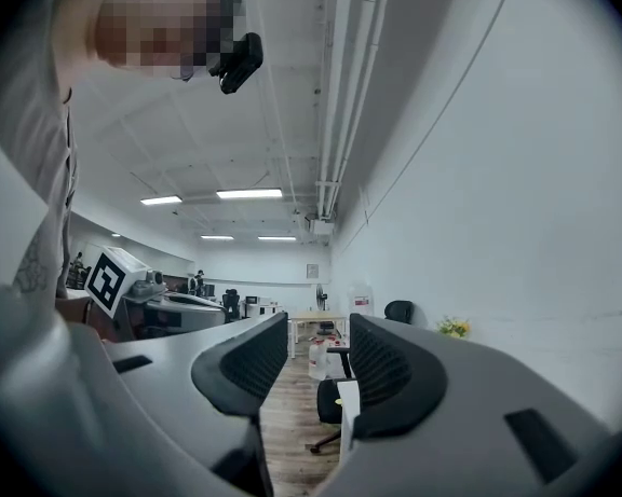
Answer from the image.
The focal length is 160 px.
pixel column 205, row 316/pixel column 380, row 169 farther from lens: Pixel column 380, row 169.
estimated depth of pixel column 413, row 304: 1.07 m.
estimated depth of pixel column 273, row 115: 2.01 m.
